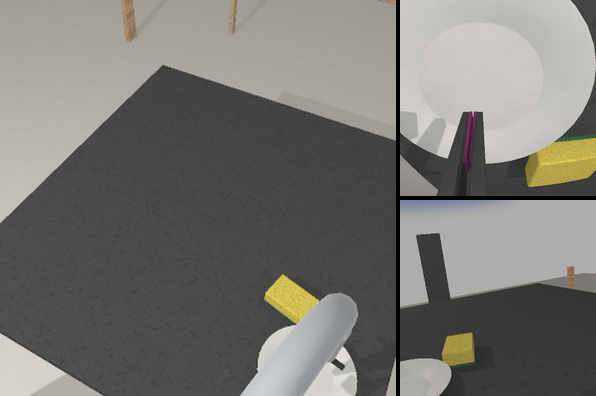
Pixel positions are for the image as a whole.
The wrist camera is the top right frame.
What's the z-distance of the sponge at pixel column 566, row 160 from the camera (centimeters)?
17.4 centimeters
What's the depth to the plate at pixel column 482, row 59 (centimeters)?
13.0 centimeters
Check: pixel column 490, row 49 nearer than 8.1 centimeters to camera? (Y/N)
N
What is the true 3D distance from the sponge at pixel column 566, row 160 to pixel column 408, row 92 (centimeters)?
18.3 centimeters
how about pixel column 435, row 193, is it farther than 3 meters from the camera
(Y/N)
N
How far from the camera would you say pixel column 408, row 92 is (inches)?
5.5 inches
